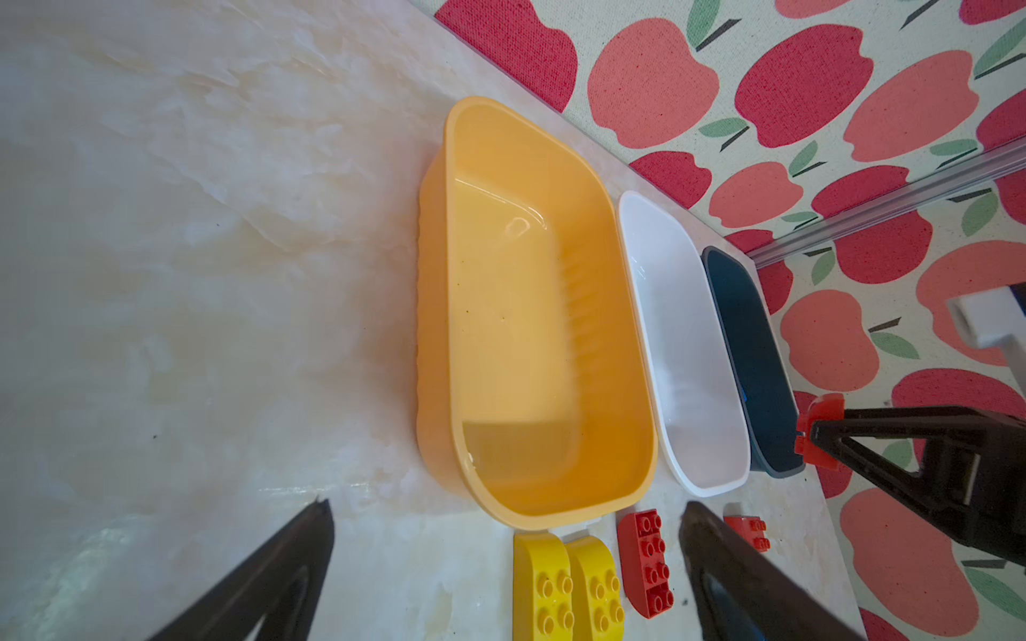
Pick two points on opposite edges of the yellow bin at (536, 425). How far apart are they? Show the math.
Physical span ≈ 23.9 cm
Edge pixels: (481, 98), (552, 527)
Span in pixels = √((552 - 481)² + (527 - 98)²) = 435 px
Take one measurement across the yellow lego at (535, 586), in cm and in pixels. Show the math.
Physical span ≈ 3.8 cm
Edge pixels: (513, 586), (573, 586)
Span in pixels = 573 - 513 = 60 px
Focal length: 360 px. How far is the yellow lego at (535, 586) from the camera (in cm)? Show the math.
Depth = focal length × physical span / span in pixels = 360 × 3.8 / 60 = 22.8 cm
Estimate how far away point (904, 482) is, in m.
0.230
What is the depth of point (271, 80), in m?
0.221
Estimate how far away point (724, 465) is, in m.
0.327
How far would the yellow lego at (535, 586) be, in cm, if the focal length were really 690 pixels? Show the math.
Depth = focal length × physical span / span in pixels = 690 × 3.8 / 60 = 43.7 cm
